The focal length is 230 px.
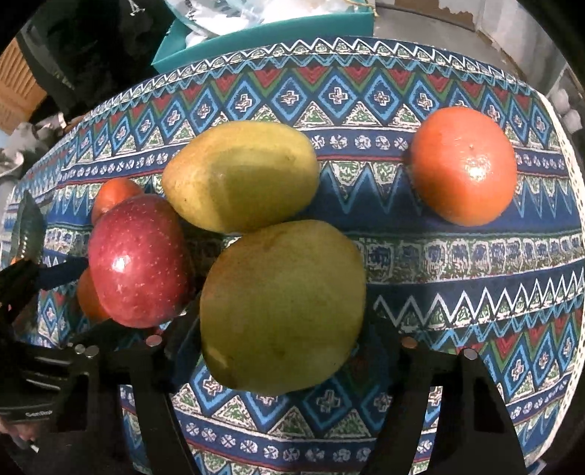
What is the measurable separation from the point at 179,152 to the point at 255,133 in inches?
1.61

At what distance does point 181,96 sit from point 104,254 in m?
0.163

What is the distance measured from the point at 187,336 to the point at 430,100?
0.709ft

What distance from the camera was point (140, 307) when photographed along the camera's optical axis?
0.087m

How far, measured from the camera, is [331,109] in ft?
0.484

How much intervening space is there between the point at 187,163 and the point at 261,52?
0.449 ft

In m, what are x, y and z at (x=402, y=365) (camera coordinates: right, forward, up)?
(0.040, 0.067, -0.046)

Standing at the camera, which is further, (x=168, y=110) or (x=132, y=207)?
(x=168, y=110)

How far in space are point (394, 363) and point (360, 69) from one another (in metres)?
0.192

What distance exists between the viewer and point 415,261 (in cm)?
12.2

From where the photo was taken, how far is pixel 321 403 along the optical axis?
108mm

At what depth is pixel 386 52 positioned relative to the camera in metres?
0.134

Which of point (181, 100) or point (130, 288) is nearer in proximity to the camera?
point (130, 288)

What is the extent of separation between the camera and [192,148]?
9.6 centimetres

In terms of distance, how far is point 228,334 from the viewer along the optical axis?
0.076 meters

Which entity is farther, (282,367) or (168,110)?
(168,110)

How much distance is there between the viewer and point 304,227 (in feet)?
0.311

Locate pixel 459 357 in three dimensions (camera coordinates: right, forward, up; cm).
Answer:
(6.7, 6.4, -4.7)

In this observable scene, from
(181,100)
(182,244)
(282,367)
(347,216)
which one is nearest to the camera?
(282,367)

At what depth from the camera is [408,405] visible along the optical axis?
4.6 cm

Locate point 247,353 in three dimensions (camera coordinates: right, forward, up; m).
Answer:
(-0.015, 0.074, -0.041)

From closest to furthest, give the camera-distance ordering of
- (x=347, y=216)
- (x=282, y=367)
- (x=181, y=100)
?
(x=282, y=367)
(x=347, y=216)
(x=181, y=100)
